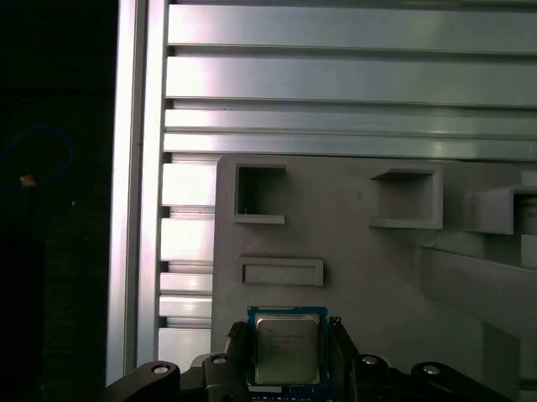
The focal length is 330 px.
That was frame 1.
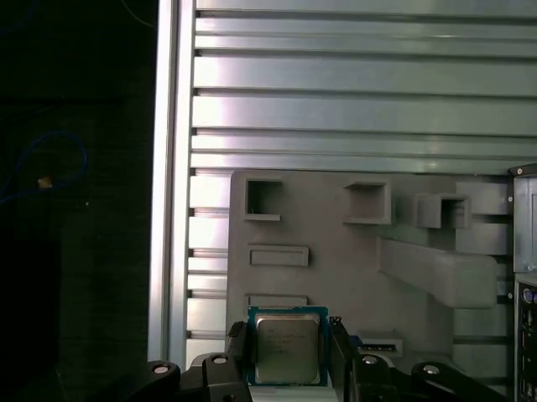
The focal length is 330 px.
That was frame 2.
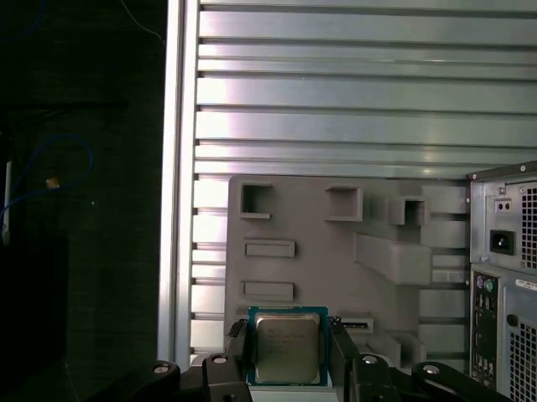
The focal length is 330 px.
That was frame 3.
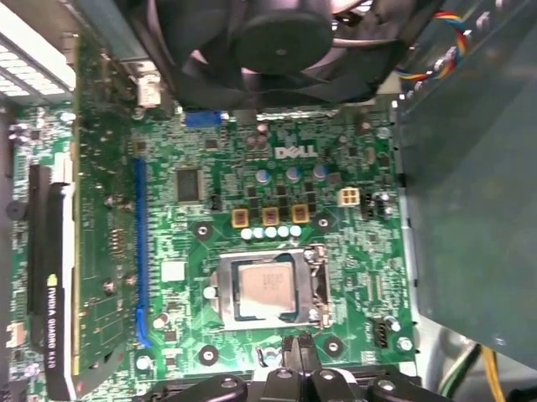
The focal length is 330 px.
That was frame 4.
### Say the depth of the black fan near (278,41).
roughly 11.0 cm

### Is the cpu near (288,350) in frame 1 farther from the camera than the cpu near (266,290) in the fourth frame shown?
no

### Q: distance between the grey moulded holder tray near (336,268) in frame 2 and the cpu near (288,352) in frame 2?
roughly 18.1 cm

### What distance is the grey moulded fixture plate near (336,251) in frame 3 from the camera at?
roughly 37.1 cm

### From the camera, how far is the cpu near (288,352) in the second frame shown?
roughly 14.4 cm

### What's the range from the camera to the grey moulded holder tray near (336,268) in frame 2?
roughly 31.5 cm

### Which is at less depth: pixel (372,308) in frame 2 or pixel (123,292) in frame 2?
pixel (372,308) in frame 2

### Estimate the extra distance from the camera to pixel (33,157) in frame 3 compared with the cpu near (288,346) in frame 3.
roughly 108.4 cm

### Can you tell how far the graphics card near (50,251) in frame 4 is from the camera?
roughly 13.3 cm

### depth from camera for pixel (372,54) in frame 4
roughly 13.7 cm

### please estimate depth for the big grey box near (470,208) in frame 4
roughly 15.3 cm

